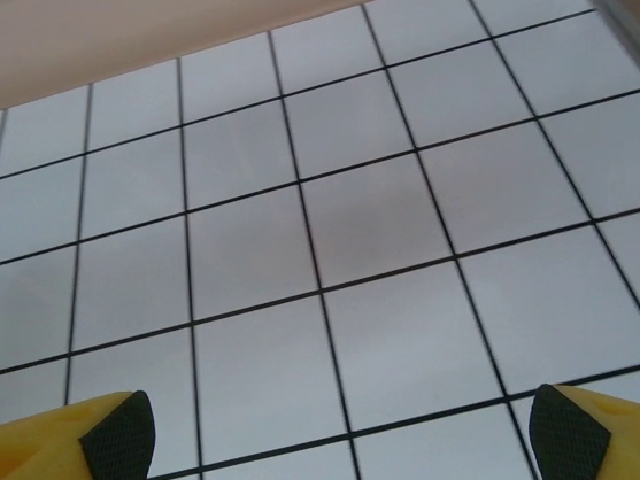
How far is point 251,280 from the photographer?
13.65 inches

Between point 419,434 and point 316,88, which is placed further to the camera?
point 316,88

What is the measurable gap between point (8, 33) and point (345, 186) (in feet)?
1.23

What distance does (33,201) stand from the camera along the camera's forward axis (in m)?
0.43

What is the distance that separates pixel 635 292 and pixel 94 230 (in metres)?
0.42

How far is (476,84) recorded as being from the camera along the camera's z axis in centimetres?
39.2

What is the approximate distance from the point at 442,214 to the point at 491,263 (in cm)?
5.2

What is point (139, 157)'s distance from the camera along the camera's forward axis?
0.43 metres

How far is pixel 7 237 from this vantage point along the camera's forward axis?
41.5cm

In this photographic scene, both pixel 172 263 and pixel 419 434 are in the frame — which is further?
pixel 172 263

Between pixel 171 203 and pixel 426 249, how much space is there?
220 mm

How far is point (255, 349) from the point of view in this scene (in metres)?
0.32

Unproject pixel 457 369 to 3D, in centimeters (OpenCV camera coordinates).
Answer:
(8.9, 8.3, 28.9)

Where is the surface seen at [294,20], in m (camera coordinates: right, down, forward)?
(-0.027, -0.232, 0.481)

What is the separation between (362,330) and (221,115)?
0.819 feet

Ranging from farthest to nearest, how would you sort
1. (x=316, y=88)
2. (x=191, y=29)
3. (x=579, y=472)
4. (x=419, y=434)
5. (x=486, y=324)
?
1. (x=191, y=29)
2. (x=316, y=88)
3. (x=486, y=324)
4. (x=419, y=434)
5. (x=579, y=472)

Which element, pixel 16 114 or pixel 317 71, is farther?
pixel 16 114

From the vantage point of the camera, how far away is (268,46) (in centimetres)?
46.5

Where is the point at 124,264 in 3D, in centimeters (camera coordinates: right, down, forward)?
(-16.1, 2.0, 37.6)

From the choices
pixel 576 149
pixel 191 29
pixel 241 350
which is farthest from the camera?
pixel 191 29

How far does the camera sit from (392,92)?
406mm

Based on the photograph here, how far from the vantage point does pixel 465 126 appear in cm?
37.4

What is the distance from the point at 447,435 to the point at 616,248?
17.3 cm
